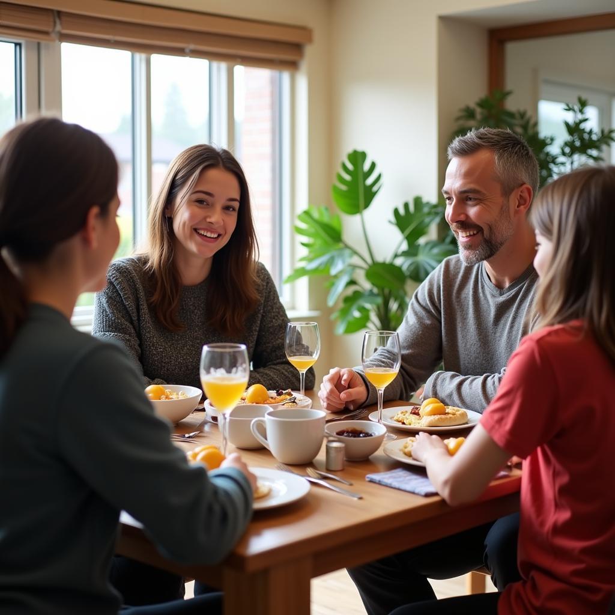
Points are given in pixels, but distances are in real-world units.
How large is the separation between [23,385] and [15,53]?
3010 millimetres

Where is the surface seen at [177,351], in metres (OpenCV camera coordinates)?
(-0.37, 0.12, 2.34)

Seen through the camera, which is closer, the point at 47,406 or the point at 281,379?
the point at 47,406

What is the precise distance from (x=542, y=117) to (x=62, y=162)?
12.2ft

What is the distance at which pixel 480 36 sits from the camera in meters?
4.50

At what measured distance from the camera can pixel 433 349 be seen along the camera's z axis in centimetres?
238

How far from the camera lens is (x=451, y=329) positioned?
7.62 feet

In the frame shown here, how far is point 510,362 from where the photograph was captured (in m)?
1.32

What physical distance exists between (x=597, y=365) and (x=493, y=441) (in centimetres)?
20

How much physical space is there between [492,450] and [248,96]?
3673 millimetres

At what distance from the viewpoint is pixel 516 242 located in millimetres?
2236

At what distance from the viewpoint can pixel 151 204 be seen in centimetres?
255

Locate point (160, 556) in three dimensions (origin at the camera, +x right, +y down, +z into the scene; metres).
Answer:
(-0.22, 0.37, 1.25)

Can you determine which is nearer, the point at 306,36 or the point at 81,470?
the point at 81,470

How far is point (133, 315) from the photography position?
2301 mm

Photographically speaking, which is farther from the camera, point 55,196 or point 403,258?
point 403,258

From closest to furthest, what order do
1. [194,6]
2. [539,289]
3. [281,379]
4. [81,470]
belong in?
[81,470]
[539,289]
[281,379]
[194,6]

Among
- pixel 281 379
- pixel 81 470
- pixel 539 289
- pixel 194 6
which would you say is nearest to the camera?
pixel 81 470

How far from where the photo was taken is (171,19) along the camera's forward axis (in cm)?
396

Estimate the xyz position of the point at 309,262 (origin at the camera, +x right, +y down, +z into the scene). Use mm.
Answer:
(11, -234, 4359)

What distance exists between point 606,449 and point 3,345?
0.91 meters

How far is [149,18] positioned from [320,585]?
8.60ft

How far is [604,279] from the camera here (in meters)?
1.30
